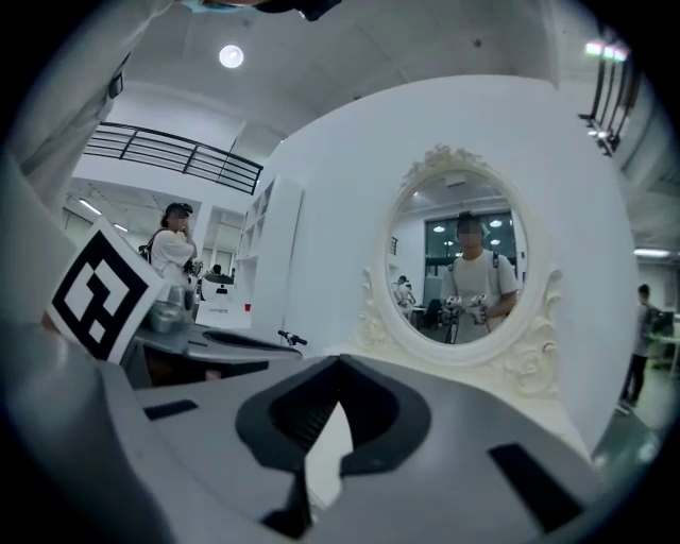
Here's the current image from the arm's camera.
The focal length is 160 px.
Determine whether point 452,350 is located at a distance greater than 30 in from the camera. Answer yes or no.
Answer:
no
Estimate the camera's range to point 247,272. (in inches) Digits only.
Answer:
61
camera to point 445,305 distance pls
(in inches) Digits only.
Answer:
17
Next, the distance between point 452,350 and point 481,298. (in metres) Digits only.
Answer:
0.17
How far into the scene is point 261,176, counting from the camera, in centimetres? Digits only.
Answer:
278
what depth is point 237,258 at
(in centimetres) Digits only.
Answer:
160
